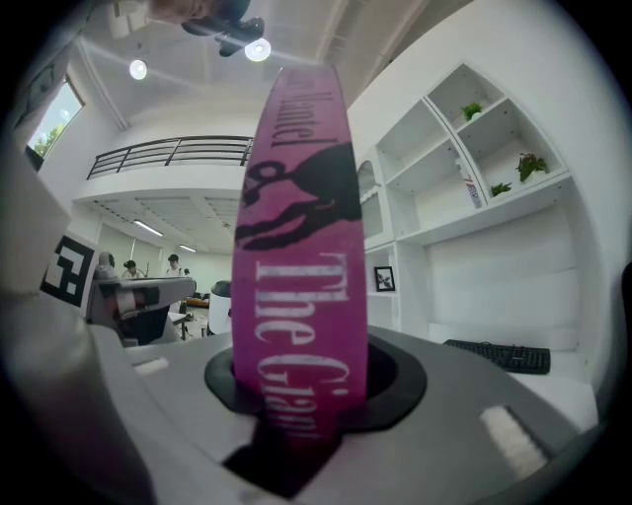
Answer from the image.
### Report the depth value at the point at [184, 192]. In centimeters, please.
That's 186.0 centimeters.

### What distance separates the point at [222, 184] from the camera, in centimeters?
Close to 193.9 centimeters.

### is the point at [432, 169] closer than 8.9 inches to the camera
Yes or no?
No

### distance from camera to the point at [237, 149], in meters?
Close to 2.271 meters.

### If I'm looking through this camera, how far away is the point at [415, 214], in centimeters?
Around 76.6 centimeters.

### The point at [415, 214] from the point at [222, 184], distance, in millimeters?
2454 millimeters

